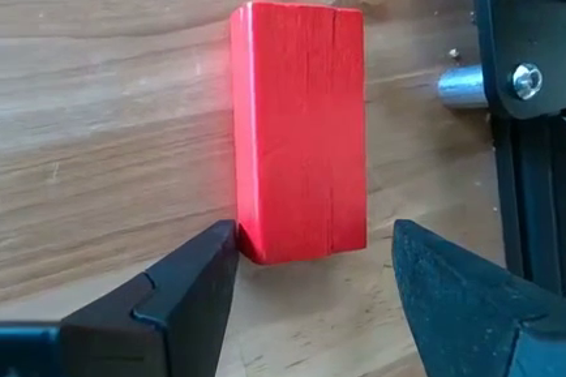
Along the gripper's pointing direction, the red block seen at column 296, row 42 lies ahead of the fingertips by 0.3 in.
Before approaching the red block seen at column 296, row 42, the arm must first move 0.2 in left and 1.9 in up.
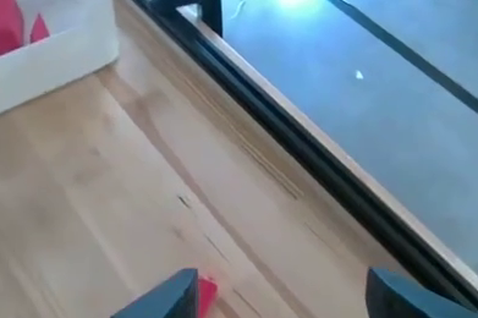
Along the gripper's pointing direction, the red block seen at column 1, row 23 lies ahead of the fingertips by 13.3 in.
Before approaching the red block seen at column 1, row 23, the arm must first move 10.2 in left and 3.9 in up.
